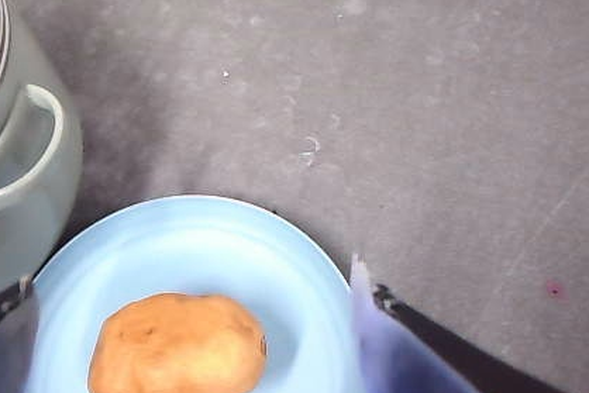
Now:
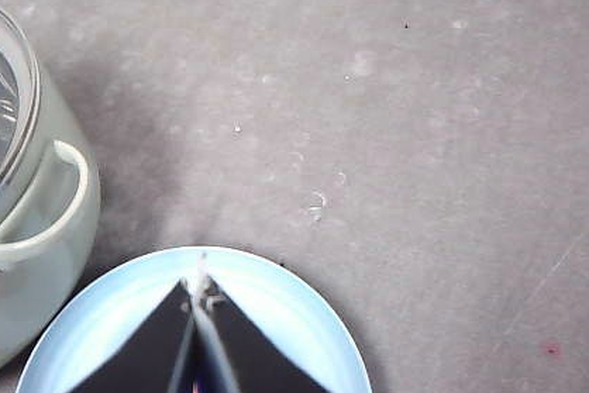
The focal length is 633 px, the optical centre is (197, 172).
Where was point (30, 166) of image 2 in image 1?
[1, 112]
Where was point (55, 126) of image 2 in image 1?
[29, 71]
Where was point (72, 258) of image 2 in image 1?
[54, 211]
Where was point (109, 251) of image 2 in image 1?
[94, 204]
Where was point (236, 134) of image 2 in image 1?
[224, 79]
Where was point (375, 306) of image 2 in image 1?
[371, 251]
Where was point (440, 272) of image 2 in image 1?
[439, 214]
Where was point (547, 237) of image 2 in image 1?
[550, 175]
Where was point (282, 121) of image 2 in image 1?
[272, 64]
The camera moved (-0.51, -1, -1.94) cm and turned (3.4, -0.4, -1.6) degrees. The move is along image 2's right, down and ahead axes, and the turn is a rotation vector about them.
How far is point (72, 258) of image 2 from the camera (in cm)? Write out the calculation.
Match in image 1: (54, 211)
Lens distortion: small
Without the rotation = (54, 211) rotated by (-3.4, 0.4, 1.6) degrees = (56, 245)
Shift in x = 56 - 72 = -16 px
Pixels from centre = 56 - 197 = -141 px
Depth = (focal length * move right - pixels from centre * move ahead) / shift = (633 * (-0.51) - (-141) * (-1.94)) / (-16) = (-322.83 - 273.54) / (-16) = -596.37 / (-16) = 37.3 cm
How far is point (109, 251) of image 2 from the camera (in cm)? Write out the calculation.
Match in image 1: (94, 204)
Lens distortion: small
Without the rotation = (94, 204) rotated by (-3.4, 0.4, 1.6) degrees = (97, 239)
Shift in x = 97 - 109 = -12 px
Pixels from centre = 97 - 197 = -100 px
Depth = (focal length * move right - pixels from centre * move ahead) / shift = (633 * (-0.51) - (-100) * (-1.94)) / (-12) = (-322.83 - 194) / (-12) = -516.83 / (-12) = 43.1 cm
